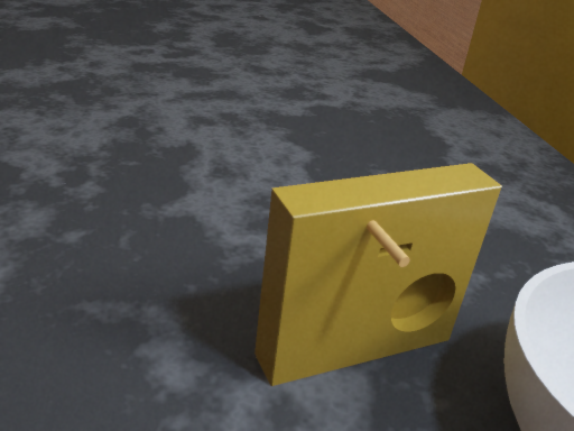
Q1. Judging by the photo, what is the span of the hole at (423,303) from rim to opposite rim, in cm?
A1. about 3.7 centimetres

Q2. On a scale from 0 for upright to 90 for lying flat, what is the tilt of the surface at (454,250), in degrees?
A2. about 0 deg

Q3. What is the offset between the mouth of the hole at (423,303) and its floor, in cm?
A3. about 1.0 centimetres

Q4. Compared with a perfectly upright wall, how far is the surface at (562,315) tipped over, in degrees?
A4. about 20 deg

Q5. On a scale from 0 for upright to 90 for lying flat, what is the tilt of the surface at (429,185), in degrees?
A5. about 90 deg

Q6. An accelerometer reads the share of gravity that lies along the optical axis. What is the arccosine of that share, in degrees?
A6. about 57 deg

